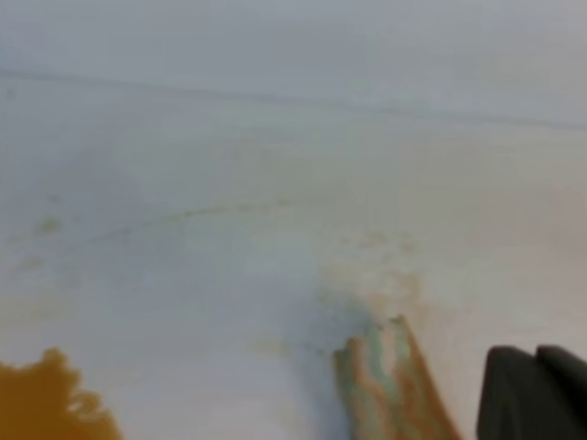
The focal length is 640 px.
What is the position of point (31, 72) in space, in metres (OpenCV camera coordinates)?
(-0.201, -0.113, 0.489)

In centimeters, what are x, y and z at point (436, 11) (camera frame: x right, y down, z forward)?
(7.6, -11.1, 35.1)

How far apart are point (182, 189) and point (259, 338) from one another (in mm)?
117

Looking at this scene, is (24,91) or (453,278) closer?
(453,278)

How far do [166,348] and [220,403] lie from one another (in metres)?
0.045

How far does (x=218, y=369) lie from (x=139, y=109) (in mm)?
208

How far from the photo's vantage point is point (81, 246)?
0.391 metres

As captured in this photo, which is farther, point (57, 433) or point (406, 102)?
point (406, 102)

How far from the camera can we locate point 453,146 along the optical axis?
0.390 meters

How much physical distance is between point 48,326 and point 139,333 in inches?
2.21

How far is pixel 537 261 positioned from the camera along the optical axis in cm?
33.9

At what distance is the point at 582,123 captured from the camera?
38.4 centimetres

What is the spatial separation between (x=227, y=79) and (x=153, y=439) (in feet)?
0.781

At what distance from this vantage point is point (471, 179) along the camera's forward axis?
0.375 metres

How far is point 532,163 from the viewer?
37.4cm

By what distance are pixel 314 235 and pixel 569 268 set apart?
0.133 m

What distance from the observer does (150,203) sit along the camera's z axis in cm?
40.2

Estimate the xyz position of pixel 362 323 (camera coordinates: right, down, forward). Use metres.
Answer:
(0.036, 0.054, 0.336)

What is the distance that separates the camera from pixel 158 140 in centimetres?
43.2

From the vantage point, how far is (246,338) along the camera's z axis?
34.0cm
